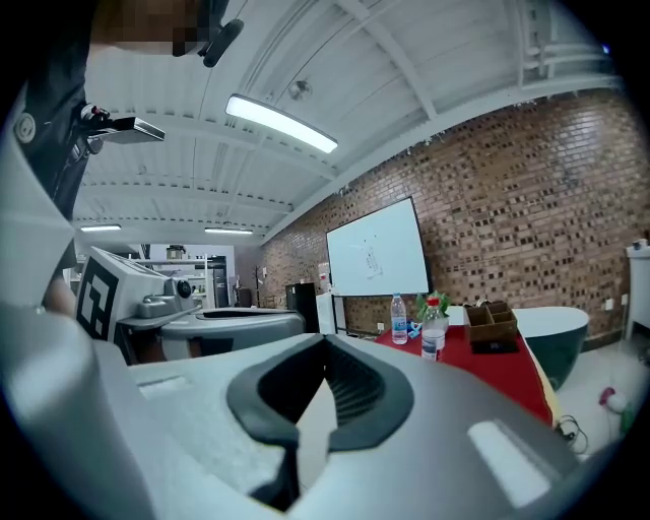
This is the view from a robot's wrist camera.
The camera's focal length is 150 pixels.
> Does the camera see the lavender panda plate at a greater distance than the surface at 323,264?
no lavender panda plate visible
